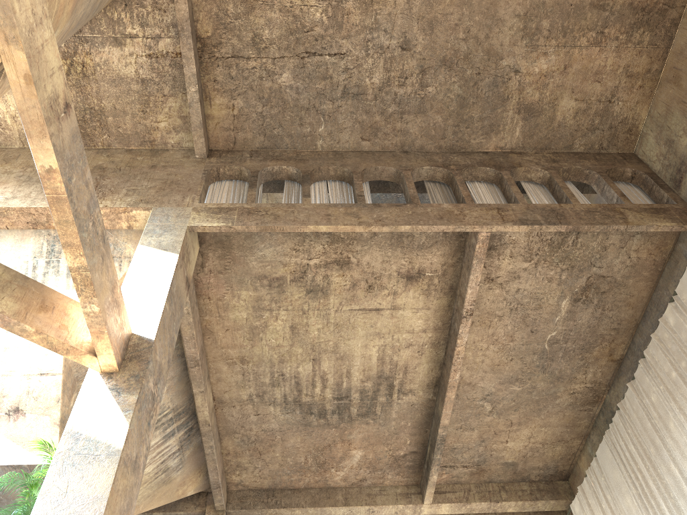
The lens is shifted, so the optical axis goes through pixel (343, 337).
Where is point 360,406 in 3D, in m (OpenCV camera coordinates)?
(0.35, 1.42, 12.15)

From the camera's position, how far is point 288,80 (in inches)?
395

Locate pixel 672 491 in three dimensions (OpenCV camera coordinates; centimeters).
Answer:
(557, 261, 998)

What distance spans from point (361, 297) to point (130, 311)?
4.39m

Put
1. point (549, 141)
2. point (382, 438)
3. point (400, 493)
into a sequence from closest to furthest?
point (549, 141) → point (382, 438) → point (400, 493)

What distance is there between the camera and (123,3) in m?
9.17

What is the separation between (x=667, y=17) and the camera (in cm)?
973

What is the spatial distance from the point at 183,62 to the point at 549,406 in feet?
31.4

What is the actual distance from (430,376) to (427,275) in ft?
8.05

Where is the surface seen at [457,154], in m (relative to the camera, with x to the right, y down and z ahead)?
(2.10, -3.38, 10.91)

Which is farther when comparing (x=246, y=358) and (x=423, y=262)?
(x=246, y=358)

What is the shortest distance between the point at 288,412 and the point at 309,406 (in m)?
0.48

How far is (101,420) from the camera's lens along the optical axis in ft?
18.8

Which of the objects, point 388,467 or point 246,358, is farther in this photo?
point 388,467

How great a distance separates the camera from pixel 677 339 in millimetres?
9690

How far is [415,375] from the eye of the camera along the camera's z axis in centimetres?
1166

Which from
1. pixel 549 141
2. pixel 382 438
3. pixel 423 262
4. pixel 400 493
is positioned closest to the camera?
pixel 423 262

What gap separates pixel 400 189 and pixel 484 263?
2.37 meters

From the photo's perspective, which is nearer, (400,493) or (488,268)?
(488,268)

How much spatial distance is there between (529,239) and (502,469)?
624cm

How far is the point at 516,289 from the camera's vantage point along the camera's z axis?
10.4m

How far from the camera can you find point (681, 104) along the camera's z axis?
978cm

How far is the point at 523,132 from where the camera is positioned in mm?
10863
